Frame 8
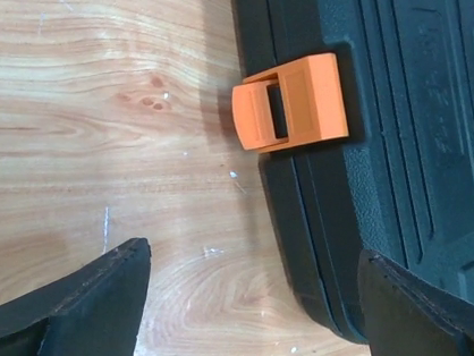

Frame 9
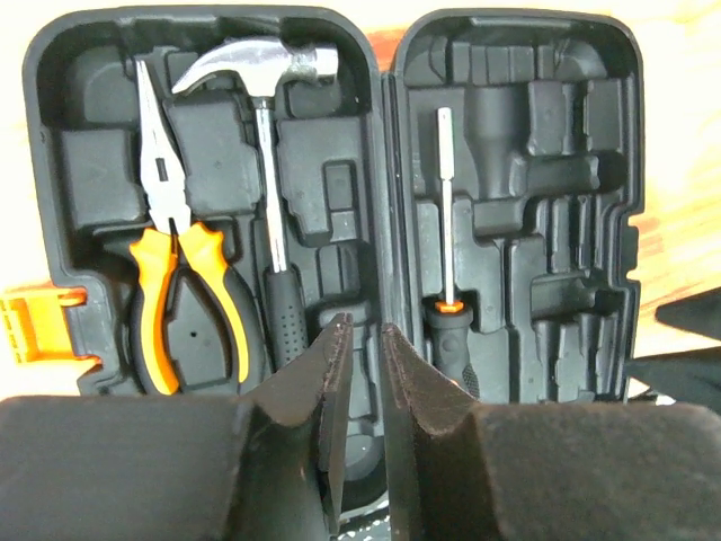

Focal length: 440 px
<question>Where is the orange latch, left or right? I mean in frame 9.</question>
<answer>left</answer>
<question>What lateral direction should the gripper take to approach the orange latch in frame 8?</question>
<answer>right</answer>
